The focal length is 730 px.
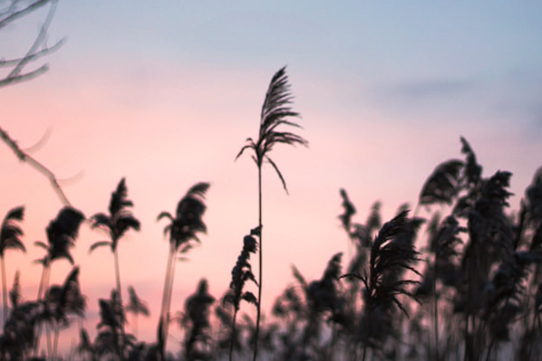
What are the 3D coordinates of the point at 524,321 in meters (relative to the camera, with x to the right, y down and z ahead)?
(2.68, 1.50, 7.49)

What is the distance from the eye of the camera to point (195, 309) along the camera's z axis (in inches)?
354

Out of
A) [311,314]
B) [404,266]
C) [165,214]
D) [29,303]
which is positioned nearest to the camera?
[404,266]

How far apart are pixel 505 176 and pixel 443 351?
4457 mm

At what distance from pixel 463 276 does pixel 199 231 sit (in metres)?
2.90

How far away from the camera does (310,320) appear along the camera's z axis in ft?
36.2

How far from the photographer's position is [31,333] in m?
8.11

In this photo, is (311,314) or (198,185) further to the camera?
(311,314)

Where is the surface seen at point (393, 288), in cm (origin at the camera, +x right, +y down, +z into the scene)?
(65, 57, 380)

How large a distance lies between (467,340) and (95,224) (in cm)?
419

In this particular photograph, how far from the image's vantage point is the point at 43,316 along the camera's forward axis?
9520 mm

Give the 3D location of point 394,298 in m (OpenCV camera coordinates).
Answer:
(0.65, 0.62, 3.81)

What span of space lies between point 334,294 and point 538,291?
2277 mm

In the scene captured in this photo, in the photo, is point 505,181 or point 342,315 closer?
point 505,181

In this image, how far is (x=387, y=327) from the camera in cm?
750

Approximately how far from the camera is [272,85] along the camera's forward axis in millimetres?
4171

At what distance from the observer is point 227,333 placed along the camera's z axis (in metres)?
13.9

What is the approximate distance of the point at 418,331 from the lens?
37.8 ft

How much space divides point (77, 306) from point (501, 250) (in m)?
6.44

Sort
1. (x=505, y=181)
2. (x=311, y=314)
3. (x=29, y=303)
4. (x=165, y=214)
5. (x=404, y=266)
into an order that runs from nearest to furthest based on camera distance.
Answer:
(x=404, y=266) < (x=505, y=181) < (x=165, y=214) < (x=29, y=303) < (x=311, y=314)

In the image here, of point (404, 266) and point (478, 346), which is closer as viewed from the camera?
point (404, 266)

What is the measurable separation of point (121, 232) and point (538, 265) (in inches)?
185

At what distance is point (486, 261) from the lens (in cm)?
840
